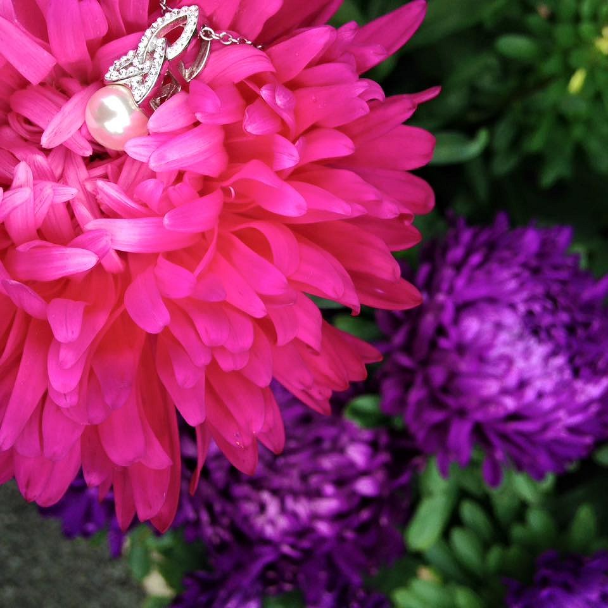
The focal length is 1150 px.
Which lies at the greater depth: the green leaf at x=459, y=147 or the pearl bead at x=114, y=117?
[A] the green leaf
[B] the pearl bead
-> [A] the green leaf
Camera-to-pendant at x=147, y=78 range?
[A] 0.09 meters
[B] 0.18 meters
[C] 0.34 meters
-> [B] 0.18 meters
